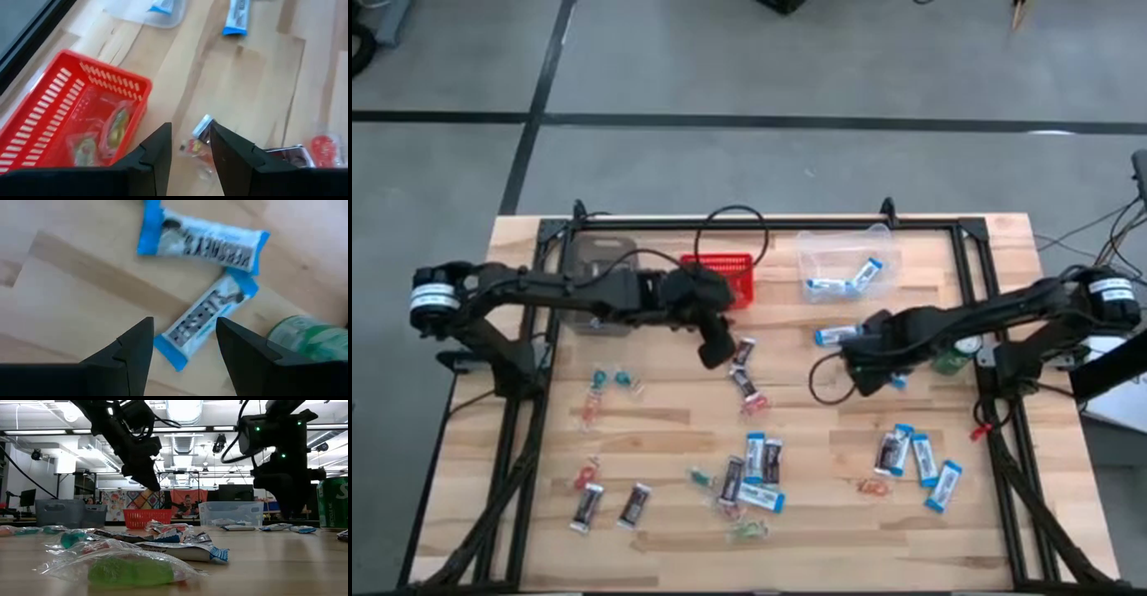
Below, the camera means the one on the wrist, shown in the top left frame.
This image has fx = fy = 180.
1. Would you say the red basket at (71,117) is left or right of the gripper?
left
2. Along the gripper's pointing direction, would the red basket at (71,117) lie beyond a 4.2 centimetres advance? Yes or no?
Yes
